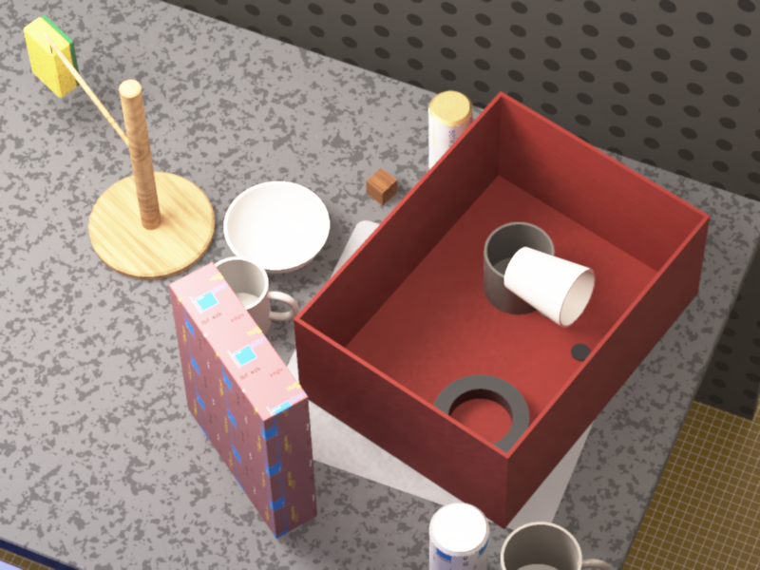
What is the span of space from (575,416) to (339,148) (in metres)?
0.52

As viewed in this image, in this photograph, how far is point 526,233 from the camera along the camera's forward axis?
3222 millimetres

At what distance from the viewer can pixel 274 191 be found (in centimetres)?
329.5

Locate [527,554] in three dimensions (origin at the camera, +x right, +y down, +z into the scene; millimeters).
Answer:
(167, 305, 3026)

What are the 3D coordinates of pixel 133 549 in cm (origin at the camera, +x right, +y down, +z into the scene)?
(-28.3, 30.4, 307.4)

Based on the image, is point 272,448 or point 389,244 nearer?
point 272,448

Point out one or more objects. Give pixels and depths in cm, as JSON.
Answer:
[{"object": "cup", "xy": [551, 285], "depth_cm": 308.6}, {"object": "block", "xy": [381, 186], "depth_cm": 330.5}]

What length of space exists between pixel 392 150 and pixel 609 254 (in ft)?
1.02

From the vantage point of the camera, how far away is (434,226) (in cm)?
324.6

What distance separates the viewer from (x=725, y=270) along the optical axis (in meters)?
3.26

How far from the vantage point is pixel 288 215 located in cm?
330.6

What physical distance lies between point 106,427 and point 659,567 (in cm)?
102.3

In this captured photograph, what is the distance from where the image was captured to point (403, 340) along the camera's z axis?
3.21m

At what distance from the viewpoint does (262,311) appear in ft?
10.44

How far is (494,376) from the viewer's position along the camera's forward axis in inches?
124.29

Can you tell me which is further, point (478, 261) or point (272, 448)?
point (478, 261)

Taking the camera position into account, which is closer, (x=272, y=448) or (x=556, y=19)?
(x=272, y=448)

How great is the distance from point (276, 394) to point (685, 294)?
59.1 cm
